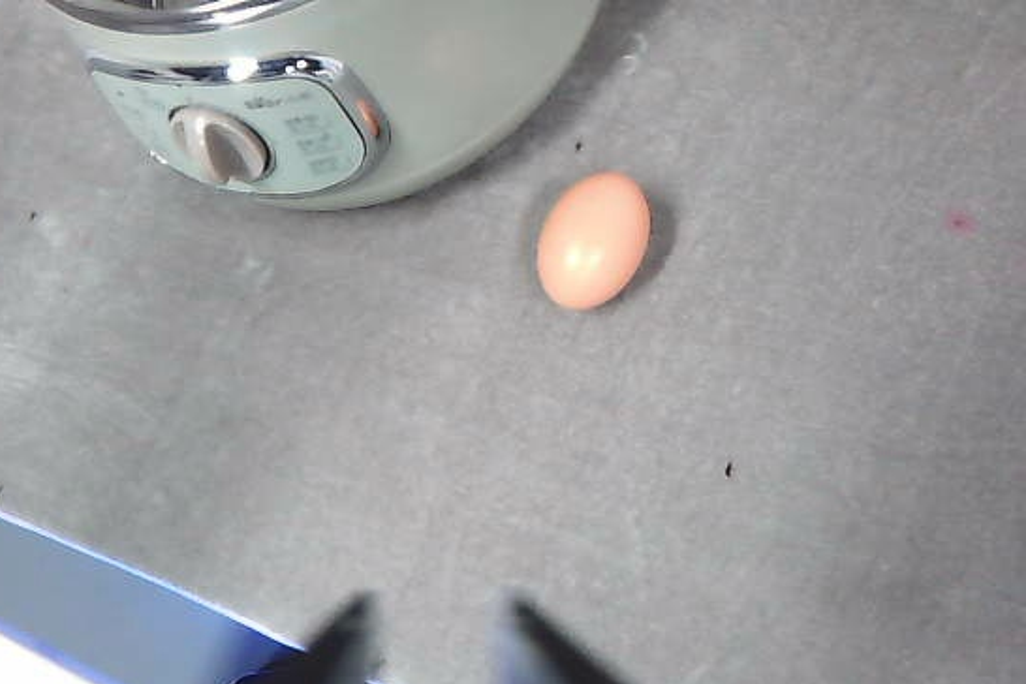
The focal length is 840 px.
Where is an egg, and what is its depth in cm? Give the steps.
Location: (594, 239)
Opposite edges: (560, 305), (625, 175)
Apparent size = sqrt((625 - 560)^2 + (305 - 175)^2) = 145 px
Actual size ≈ 6.0 cm
Depth = focal length * actual size / apparent size = 840 * 6.0 / 145 = 34.8 cm
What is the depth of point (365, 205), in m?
0.394
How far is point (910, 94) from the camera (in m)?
0.355
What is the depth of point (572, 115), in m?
0.398
